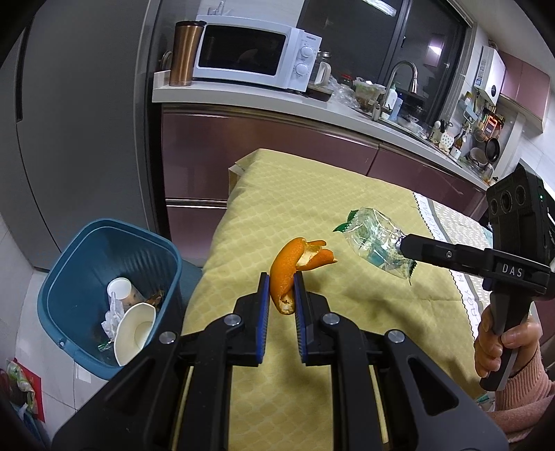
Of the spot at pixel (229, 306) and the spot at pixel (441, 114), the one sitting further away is the spot at pixel (441, 114).
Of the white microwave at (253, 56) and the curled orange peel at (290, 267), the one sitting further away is the white microwave.
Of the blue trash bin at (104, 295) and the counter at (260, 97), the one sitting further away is the counter.
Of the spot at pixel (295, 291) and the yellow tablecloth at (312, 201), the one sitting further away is the yellow tablecloth at (312, 201).
